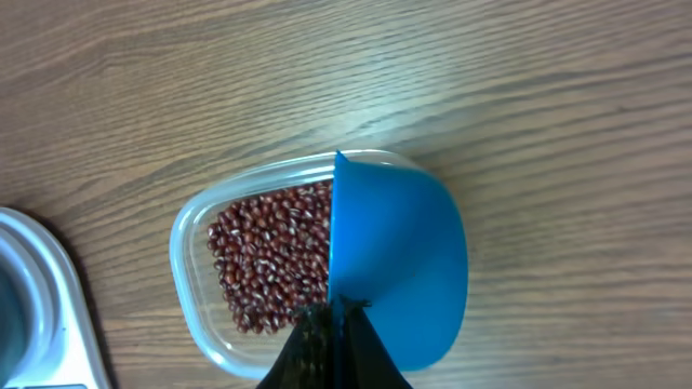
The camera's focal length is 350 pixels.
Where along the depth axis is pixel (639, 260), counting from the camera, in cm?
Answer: 22.2
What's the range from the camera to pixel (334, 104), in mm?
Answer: 242
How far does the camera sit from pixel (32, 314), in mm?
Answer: 268
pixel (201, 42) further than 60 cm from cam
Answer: Nope
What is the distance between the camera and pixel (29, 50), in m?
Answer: 0.280
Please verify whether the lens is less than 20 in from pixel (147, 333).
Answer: Yep
